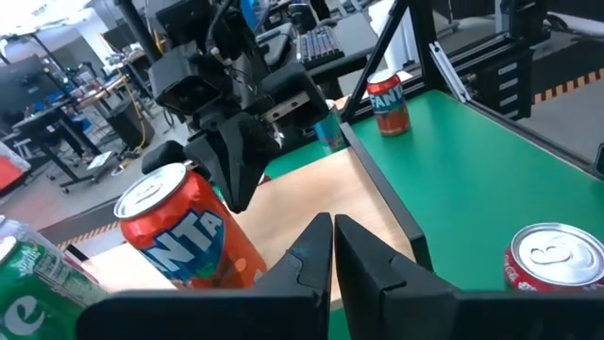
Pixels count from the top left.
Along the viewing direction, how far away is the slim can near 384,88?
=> 57.8 cm.
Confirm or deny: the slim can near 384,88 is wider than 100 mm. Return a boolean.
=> False
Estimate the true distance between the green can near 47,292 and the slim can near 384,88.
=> It comes to 55.1 cm.
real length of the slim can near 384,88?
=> That's around 13.0 cm.
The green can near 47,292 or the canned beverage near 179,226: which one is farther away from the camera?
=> Farther: the green can
